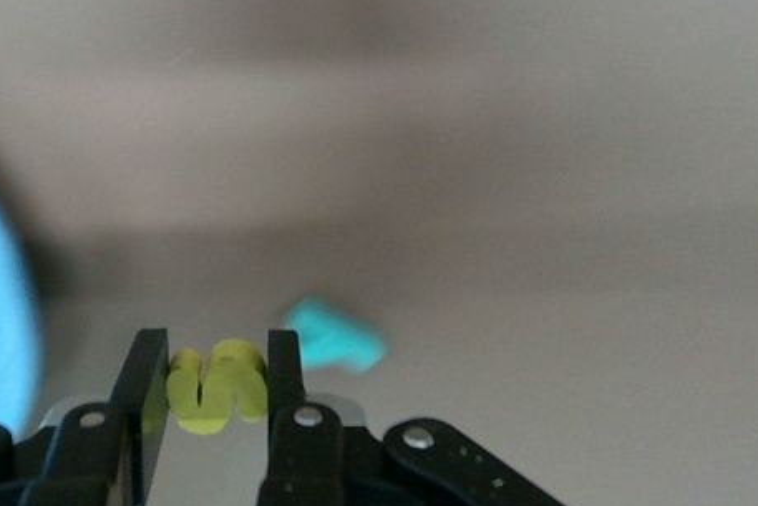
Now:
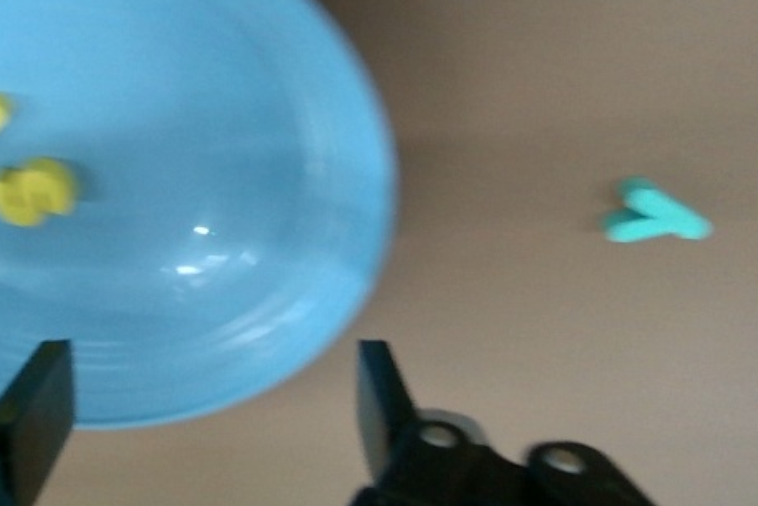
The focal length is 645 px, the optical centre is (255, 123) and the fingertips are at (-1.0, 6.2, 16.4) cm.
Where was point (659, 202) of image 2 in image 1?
[331, 323]
